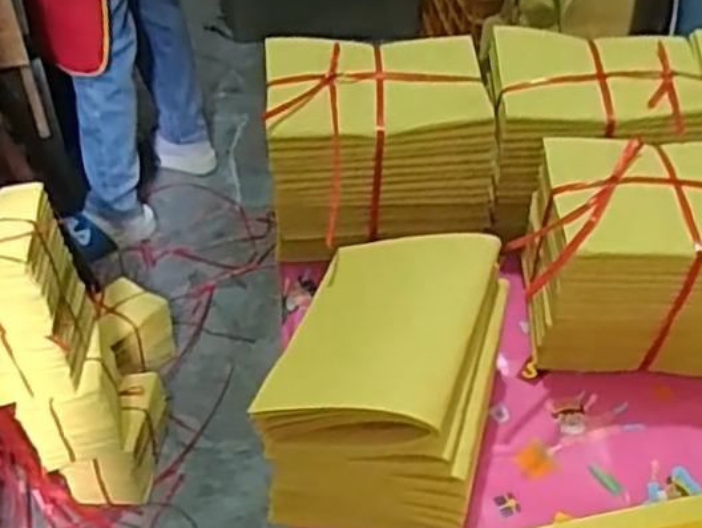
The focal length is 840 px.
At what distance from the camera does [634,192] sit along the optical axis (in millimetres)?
550

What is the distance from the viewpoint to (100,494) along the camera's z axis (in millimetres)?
1338

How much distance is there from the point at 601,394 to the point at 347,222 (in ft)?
0.76

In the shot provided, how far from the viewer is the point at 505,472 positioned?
0.54m

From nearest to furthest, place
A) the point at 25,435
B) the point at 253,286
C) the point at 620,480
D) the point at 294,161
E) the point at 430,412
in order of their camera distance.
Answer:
the point at 430,412, the point at 620,480, the point at 294,161, the point at 25,435, the point at 253,286

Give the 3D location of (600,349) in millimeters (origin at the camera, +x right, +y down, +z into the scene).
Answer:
(177, 60, 581)

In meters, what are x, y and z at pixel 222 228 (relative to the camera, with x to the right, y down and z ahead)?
(-0.267, -0.073, 1.812)

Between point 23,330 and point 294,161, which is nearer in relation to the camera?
point 294,161

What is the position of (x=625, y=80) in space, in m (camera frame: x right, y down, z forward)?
(0.209, -0.139, 0.633)

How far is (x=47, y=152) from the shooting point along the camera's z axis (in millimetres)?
1939

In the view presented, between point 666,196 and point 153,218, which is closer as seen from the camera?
point 666,196

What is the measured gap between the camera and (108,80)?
1507mm

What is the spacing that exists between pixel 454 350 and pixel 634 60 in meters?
0.31

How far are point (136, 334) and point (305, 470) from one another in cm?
105.9

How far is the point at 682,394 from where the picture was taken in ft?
1.91

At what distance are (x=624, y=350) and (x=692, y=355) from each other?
50mm

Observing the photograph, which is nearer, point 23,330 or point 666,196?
point 666,196

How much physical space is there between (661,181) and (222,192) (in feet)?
4.70

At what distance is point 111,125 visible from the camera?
1.70 metres

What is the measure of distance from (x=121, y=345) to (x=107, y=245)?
0.32 meters

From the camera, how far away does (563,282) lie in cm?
53.5

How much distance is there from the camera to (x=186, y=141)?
1893mm

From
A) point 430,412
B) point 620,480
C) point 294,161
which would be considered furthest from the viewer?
point 294,161
